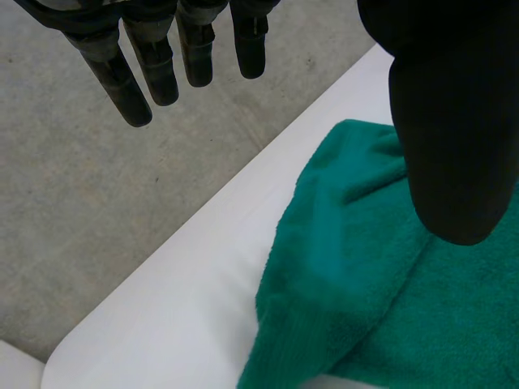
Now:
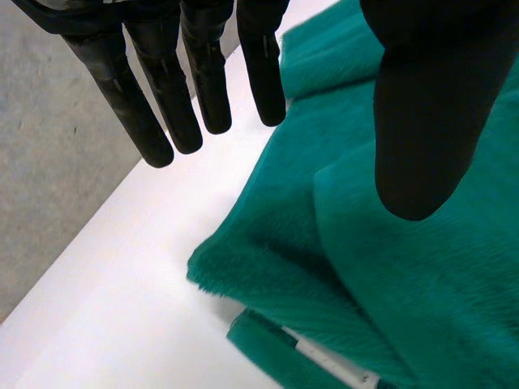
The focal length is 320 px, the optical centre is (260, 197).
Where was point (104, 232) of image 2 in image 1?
[165, 265]
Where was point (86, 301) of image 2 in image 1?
[144, 319]
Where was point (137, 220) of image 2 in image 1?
[192, 260]
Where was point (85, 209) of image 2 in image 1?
[153, 242]
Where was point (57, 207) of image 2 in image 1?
[133, 238]
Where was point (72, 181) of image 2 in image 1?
[147, 219]
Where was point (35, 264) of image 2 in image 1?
[109, 281]
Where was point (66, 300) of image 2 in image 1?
[128, 315]
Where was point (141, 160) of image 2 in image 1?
[202, 207]
